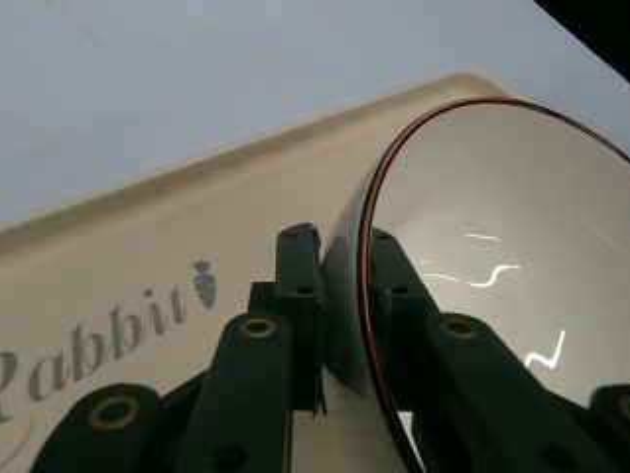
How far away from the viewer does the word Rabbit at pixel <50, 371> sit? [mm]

131 mm, roughly.

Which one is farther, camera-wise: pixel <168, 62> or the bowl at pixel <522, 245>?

Pixel <168, 62> is more distant.

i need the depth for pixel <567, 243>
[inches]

4.9 in, roughly.

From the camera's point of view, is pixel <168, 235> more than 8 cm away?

yep

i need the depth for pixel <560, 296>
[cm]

Close to 12.9 cm.

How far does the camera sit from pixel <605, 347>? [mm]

Estimated at 118 mm.

